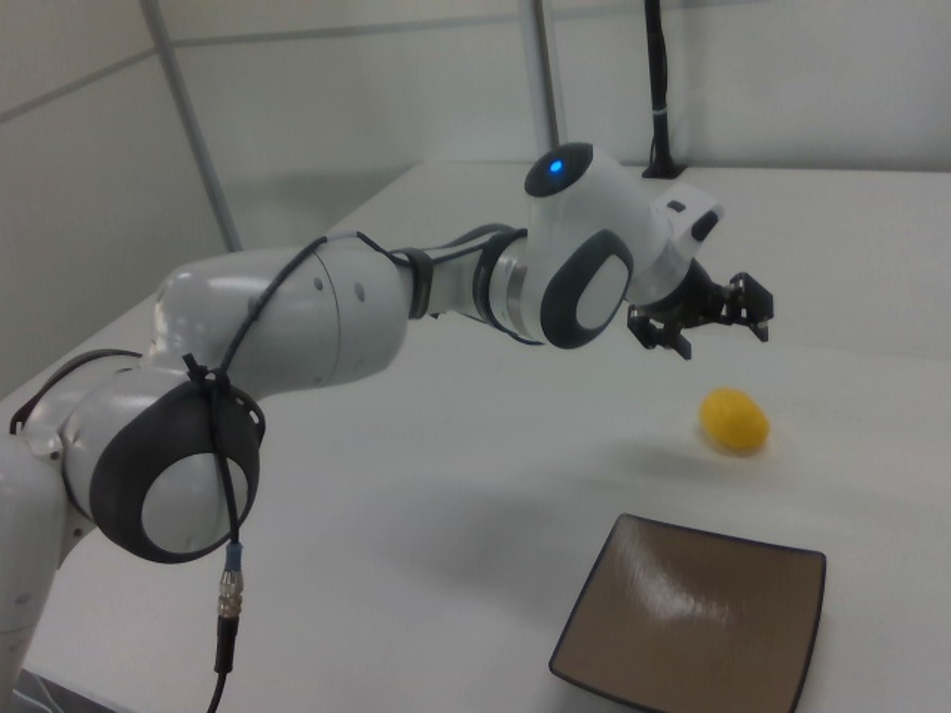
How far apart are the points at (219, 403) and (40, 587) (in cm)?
16.6
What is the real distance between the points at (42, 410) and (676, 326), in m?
0.628
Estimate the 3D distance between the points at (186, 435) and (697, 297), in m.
0.553
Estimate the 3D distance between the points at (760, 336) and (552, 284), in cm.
31.7
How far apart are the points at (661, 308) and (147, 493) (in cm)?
55.3
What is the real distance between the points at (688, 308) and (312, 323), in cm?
43.7
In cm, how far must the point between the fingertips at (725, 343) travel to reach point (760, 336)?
5.0
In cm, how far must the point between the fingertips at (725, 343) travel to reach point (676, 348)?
5.6
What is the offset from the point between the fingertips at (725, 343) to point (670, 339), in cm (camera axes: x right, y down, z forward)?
-6.8, -0.5, -2.4
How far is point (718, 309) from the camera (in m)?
0.953
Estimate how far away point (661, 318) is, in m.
0.935
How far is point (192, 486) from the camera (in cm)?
55.3
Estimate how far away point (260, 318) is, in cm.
61.8
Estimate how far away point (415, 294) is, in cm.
82.7
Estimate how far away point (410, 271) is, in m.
0.817
